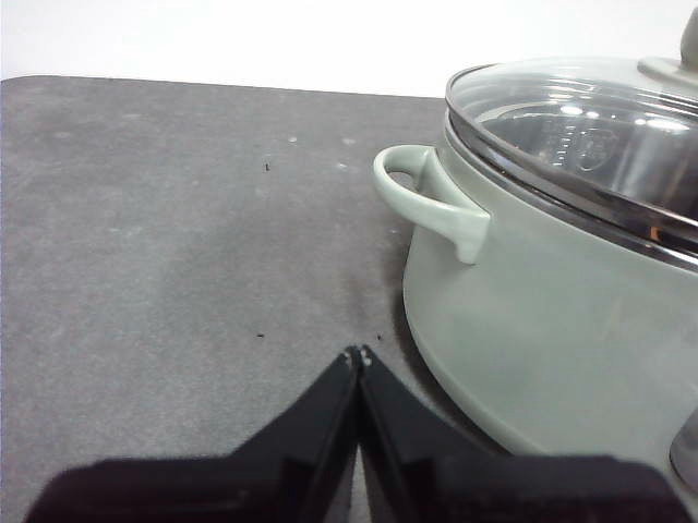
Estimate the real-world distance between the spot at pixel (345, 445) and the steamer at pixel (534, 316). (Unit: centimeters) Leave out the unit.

11.5

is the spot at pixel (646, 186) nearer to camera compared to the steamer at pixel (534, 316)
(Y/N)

N.

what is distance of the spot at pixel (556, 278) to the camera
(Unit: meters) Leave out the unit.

0.182

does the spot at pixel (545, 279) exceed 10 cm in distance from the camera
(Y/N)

Y.

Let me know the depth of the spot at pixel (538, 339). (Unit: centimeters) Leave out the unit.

19.5

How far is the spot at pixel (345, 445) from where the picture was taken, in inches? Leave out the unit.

4.1

